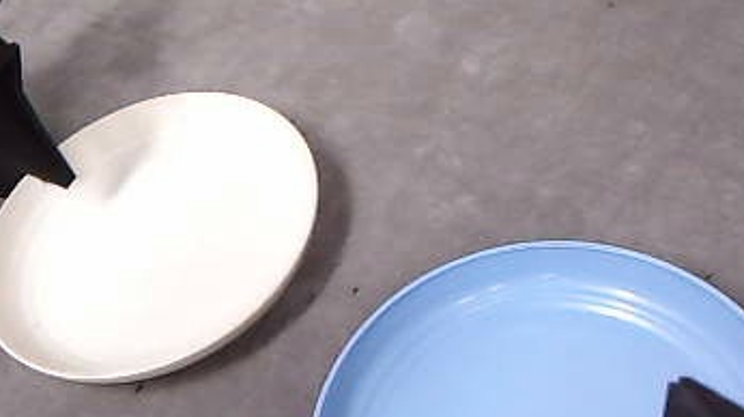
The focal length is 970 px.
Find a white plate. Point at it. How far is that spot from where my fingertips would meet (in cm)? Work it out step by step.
Where the fingertips would meet: pixel (315, 412), depth: about 12.3 cm
White plate: pixel (115, 278), depth: about 54.5 cm
Ahead = object depth - fingertip depth = 54.5 - 12.3 = 42.2 cm
Right of the fingertips: about -10.9 cm
Down from the fingertips: about 2.6 cm
Total distance = sqrt(ahead^2 + right^2 + down^2) = sqrt(42.2^2 + (-10.9)^2 + 2.6^2) = 43.7 cm
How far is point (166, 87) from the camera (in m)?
0.656
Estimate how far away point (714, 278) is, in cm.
44.4
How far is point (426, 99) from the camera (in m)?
0.574
